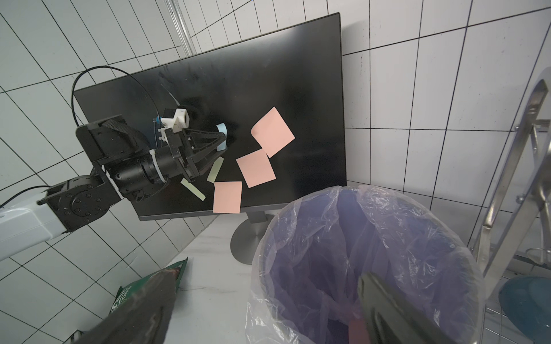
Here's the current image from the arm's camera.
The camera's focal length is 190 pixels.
Is the bin at (x=336, y=191) to your left, gripper-wise? (Y/N)
N
How far is it from the fingertips to the monitor at (x=268, y=74)? Answer in a sentence.
I'd put it at 36.2 centimeters.
how far do the fingers have to go forward to get to the bin at (x=336, y=191)
Tell me briefly.
23.8 centimeters in the pointing direction.
